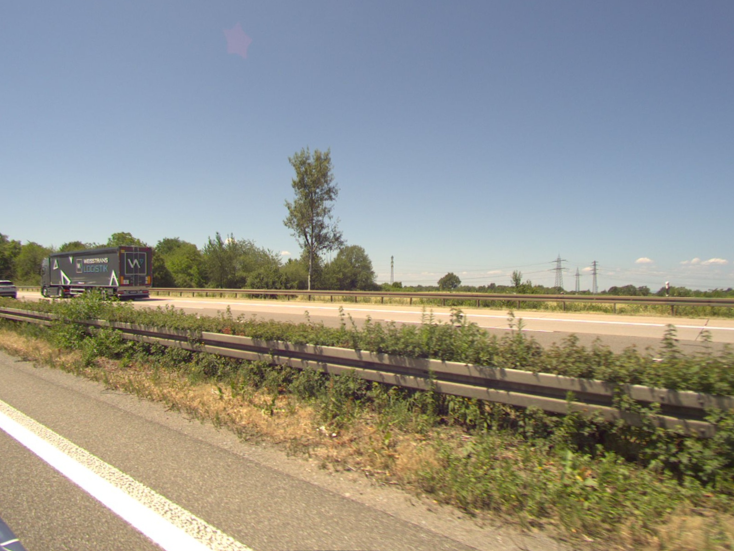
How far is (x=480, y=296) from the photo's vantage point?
918 inches

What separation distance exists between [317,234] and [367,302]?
9.36m

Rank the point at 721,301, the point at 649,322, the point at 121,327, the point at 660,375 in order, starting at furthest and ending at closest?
1. the point at 721,301
2. the point at 649,322
3. the point at 121,327
4. the point at 660,375

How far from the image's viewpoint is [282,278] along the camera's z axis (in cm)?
3727

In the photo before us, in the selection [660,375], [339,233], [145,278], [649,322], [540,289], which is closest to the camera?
[660,375]

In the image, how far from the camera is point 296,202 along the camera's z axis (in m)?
37.0

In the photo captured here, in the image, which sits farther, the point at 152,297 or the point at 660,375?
the point at 152,297

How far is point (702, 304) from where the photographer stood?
18.1 m

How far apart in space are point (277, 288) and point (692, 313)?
26328 mm

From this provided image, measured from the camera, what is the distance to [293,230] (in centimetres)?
3437

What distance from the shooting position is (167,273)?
109ft

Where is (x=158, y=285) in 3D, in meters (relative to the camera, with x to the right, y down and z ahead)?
(-15.21, 0.74, 32.41)

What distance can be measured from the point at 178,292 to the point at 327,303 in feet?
57.1

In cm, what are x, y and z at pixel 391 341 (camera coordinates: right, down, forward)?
(61, 162, 1168)

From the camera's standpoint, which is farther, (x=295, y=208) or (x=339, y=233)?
(x=339, y=233)

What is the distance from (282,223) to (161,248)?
9.07 m

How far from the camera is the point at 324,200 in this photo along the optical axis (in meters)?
35.9

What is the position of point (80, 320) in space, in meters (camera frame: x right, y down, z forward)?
(-5.93, 0.91, 9.11)

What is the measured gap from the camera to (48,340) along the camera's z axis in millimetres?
10093

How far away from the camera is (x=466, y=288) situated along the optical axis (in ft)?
86.6

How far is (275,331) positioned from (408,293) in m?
12.8

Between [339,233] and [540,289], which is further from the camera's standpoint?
[339,233]

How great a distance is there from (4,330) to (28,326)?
179cm
